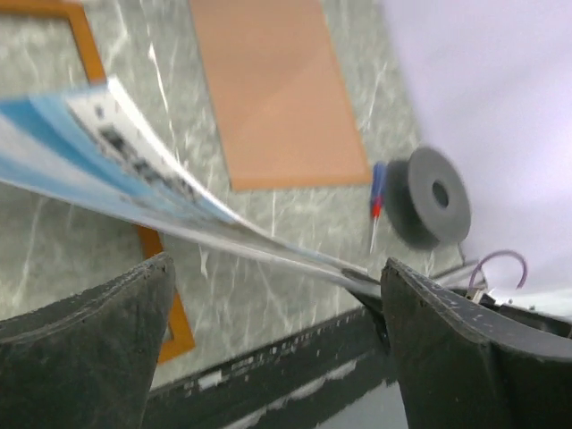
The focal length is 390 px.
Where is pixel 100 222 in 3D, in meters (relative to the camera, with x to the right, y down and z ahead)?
(-0.206, 0.008, 0.431)

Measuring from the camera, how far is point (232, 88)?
594 mm

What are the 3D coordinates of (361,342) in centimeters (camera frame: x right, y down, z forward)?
(11.8, 20.1, 59.9)

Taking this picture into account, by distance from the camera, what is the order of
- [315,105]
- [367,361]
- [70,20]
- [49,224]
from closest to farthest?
[49,224]
[70,20]
[367,361]
[315,105]

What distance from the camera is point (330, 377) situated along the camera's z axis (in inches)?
21.27

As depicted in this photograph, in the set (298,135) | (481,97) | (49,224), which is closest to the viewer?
(49,224)

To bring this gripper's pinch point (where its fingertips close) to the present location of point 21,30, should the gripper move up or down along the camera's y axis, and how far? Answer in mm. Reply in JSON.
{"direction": "up", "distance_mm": 226}

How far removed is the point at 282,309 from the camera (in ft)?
1.75

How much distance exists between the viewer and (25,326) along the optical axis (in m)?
0.08

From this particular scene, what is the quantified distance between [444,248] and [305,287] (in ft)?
1.30

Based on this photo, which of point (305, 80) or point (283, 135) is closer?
point (283, 135)

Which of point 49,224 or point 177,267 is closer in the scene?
point 49,224

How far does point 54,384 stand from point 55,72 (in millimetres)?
476

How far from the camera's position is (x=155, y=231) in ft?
1.48

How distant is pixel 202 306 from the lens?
0.47 m

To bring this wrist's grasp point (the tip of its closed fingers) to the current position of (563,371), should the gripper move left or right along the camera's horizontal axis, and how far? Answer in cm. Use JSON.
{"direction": "right", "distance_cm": 3.9}

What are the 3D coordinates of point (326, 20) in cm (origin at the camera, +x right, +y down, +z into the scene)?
(8.5, -40.3, 79.7)

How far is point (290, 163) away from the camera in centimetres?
61.9

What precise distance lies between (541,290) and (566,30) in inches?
20.04

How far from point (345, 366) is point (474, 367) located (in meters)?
0.53

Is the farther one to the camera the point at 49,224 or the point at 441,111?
the point at 441,111

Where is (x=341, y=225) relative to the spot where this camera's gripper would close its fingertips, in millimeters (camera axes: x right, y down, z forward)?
(97, 0, 499)

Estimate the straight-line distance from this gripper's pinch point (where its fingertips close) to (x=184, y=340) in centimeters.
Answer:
32.6

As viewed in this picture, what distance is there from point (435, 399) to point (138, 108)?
49.5 cm

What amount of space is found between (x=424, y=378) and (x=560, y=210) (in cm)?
80.5

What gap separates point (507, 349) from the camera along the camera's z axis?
0.06 m

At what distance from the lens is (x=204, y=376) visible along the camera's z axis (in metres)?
0.45
